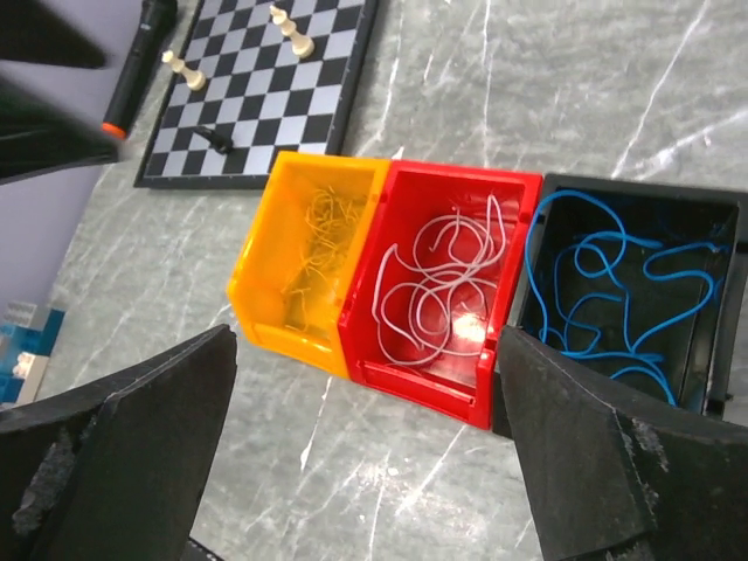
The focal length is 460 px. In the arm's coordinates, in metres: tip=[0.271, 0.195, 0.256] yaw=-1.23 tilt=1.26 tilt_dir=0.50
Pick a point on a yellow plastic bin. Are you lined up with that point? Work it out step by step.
Yellow plastic bin: at (292, 277)
Spot straight below the gripper: (519, 397)
Error right in the picture ≈ -0.206 m
Error up in the picture ≈ 0.122 m
Picture right, in the arm's axes = (cos(yaw), sin(yaw)) = (cos(-1.23), sin(-1.23)) = (0.334, -0.942)
Picture up, in the arm's axes = (-sin(yaw), cos(yaw)) = (0.942, 0.334)
Move = error right * picture right + error up * picture up = -0.206 * (0.334, -0.942) + 0.122 * (0.942, 0.334) = (0.046, 0.235) m
Target = tip + move = (0.271, 0.195) + (0.046, 0.235) = (0.317, 0.430) m
Distance to move = sqrt(0.046^2 + 0.235^2) = 0.239 m
Lined up (within 0.02 m)? 0.239 >= 0.02, so no
